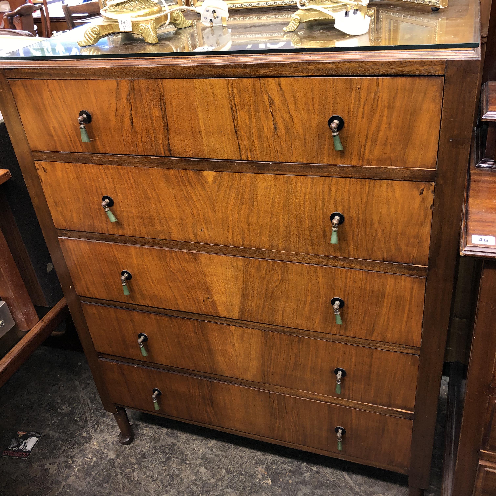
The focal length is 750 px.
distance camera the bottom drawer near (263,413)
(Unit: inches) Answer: 60.6 in.
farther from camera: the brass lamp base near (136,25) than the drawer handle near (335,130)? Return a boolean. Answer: True
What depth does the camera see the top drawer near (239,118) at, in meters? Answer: 1.219 m.
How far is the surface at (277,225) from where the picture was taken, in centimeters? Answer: 129.2 cm.
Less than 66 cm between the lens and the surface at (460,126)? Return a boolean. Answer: False
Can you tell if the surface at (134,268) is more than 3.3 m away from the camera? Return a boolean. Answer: False
